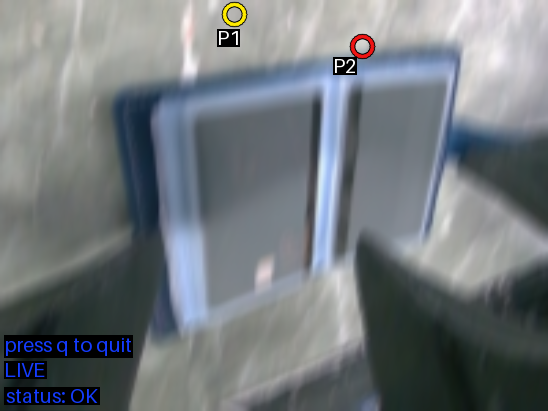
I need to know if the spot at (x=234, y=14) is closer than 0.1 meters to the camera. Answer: No
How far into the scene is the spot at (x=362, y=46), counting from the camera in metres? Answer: Approx. 0.183 meters
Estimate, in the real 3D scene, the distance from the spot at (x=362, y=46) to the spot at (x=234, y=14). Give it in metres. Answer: Approx. 0.061 meters
